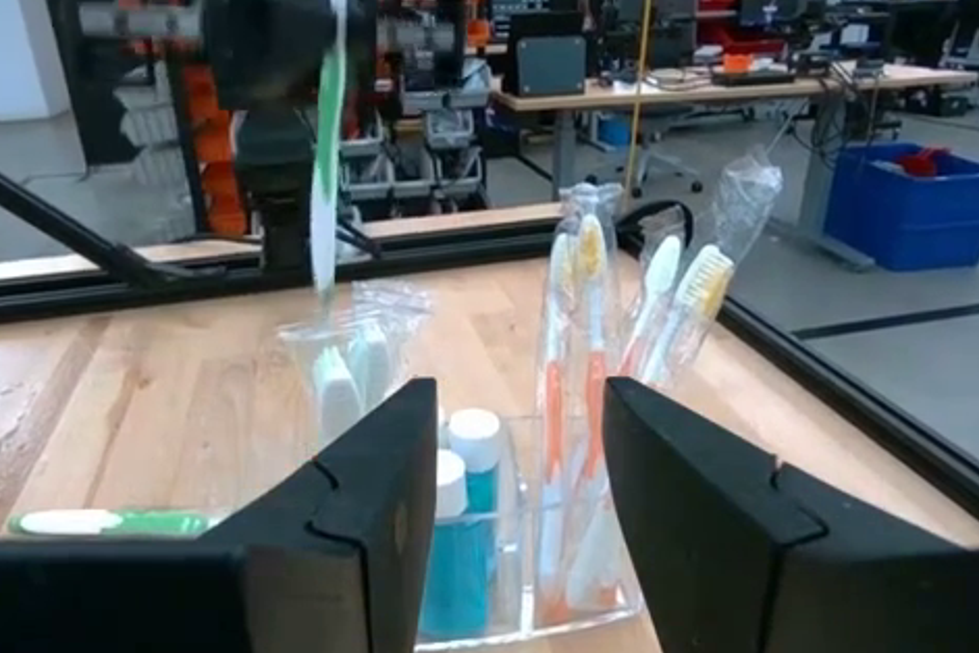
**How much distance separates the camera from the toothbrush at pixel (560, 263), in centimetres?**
34.2 centimetres

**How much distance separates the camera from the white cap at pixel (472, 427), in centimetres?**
30.4 centimetres

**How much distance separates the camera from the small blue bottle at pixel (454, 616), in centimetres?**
30.3 centimetres

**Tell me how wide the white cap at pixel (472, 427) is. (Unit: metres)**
0.022 metres

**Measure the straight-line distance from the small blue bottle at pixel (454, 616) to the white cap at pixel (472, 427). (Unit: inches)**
3.4 inches

